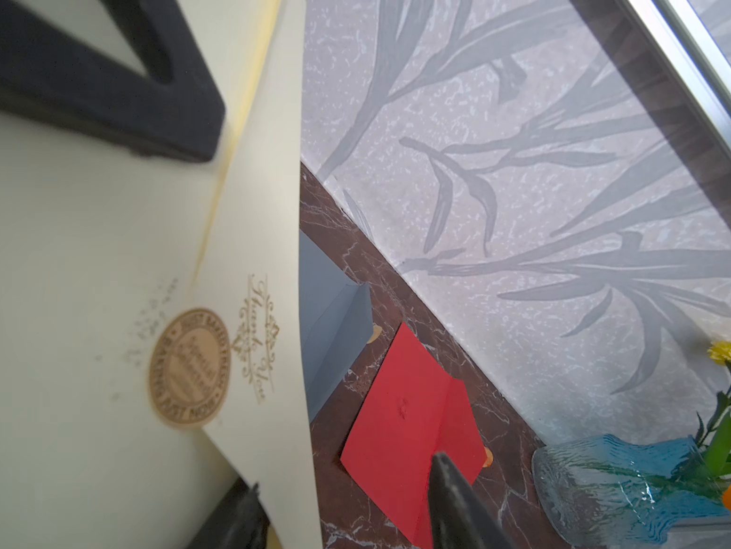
Prompt: As viewed from the wrist camera, by how much is the cream envelope located at [55, 228] above or below the gripper's line in m? Round it.
Response: up 0.07 m

Prompt: Which is closer to the gripper's jaws: the red envelope located at [416, 421], or the round brown seal sticker?
Response: the round brown seal sticker

Prompt: Does the cream envelope located at [55, 228] lie on the left-hand or right-hand side of the gripper?
Response: left

